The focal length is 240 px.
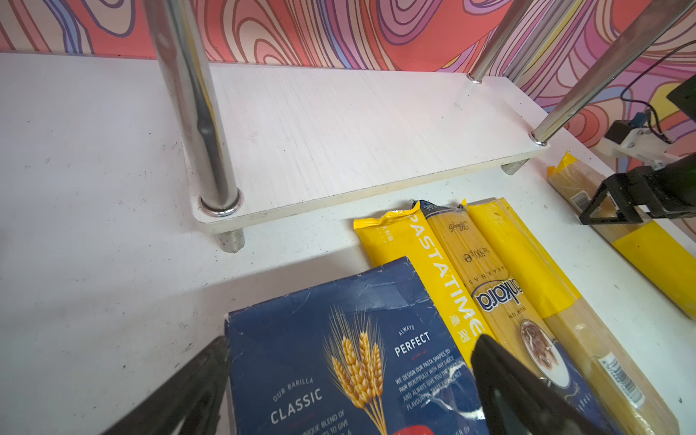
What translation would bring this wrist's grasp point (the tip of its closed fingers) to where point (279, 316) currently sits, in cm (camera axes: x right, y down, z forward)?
(-4.5, 1.0, 6.0)

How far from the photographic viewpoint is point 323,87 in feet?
1.033

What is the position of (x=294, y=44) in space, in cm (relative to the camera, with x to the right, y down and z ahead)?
(-10.8, -29.6, 46.4)

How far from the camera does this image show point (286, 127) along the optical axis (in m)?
0.255

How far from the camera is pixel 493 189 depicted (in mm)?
402

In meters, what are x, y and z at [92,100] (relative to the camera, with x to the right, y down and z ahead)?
(-0.313, -0.126, 0.295)

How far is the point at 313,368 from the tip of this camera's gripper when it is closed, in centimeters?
6.4

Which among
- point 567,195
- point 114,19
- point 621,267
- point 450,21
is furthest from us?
point 450,21

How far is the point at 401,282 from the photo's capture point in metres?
0.187

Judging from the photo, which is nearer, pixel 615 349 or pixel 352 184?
pixel 352 184

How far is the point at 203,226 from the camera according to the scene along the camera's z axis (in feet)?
0.589

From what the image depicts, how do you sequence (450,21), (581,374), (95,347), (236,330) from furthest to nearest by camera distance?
(450,21) > (581,374) > (95,347) > (236,330)

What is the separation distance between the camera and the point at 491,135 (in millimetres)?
359

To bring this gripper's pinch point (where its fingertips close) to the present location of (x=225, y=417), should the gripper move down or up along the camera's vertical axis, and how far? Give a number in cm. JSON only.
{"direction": "down", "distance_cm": 8.4}

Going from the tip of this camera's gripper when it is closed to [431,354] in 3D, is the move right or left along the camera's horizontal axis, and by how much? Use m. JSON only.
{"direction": "right", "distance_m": 0.054}

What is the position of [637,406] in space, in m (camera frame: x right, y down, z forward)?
(0.257, 0.164, 0.222)

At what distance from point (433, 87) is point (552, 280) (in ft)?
0.993

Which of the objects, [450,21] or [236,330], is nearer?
[236,330]

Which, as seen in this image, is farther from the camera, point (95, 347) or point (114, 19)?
point (114, 19)

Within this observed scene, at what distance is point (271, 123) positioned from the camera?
0.832ft

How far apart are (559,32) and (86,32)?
38.60 inches

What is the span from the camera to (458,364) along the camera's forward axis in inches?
6.45

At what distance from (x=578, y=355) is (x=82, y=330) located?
0.432 m

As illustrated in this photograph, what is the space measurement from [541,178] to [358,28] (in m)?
0.445

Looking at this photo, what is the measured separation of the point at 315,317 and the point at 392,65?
0.585 meters

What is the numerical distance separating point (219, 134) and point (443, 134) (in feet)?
0.911

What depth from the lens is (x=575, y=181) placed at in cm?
41.5
